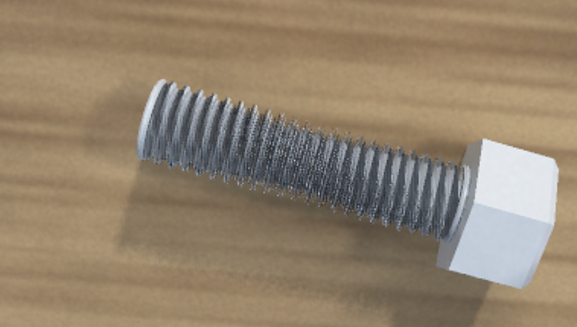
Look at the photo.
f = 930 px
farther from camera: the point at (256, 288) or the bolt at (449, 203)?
the point at (256, 288)
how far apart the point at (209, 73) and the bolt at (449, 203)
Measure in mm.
Somewhere around 40 millimetres.
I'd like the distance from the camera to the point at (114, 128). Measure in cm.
Maybe 14.4 centimetres.
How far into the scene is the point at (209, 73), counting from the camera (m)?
The point at (209, 73) sits about 0.138 metres away.
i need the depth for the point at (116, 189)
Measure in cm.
Approximately 14.8 centimetres.
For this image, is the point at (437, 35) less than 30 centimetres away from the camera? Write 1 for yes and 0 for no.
1
